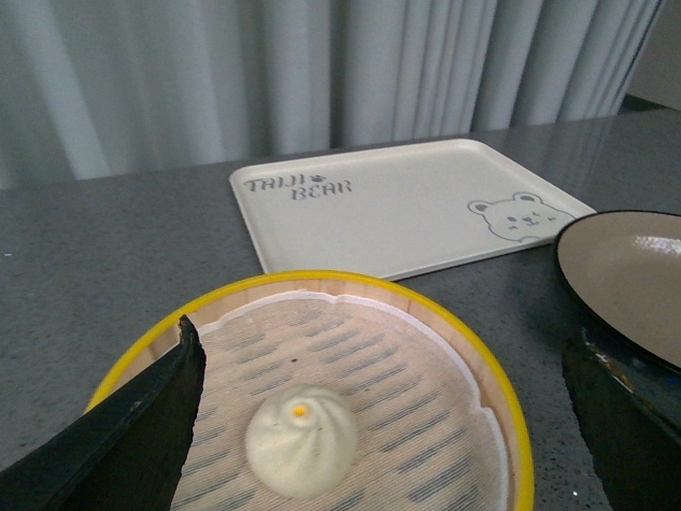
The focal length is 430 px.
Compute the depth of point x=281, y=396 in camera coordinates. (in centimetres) Point x=281, y=396 sits about 22.6 centimetres away.
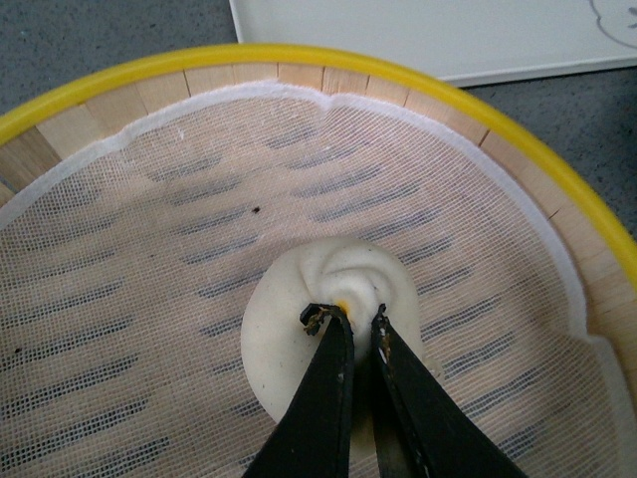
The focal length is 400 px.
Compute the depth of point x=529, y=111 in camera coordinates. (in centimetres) Point x=529, y=111 sits about 23.3 centimetres away.
